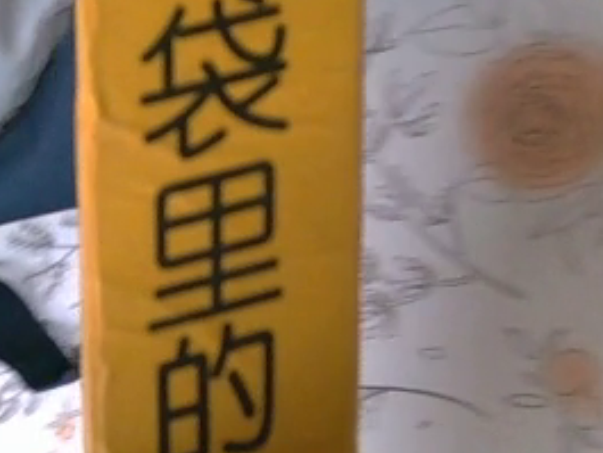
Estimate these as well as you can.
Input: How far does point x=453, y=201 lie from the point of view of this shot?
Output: about 24.8 cm
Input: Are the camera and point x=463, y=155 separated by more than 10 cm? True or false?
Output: true
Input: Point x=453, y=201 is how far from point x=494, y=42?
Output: about 4.4 cm
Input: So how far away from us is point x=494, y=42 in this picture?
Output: about 24.6 cm
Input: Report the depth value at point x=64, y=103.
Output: about 24.0 cm
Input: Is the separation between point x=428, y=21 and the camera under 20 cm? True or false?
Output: false
